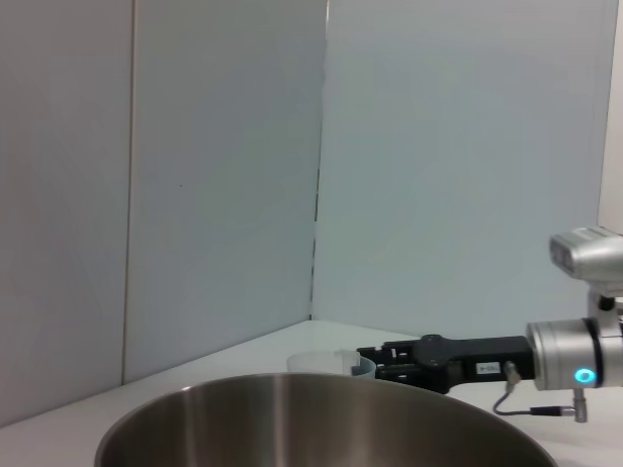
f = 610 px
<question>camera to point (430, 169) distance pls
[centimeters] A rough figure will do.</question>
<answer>86cm.</answer>
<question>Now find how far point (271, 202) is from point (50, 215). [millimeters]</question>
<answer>346mm.</answer>
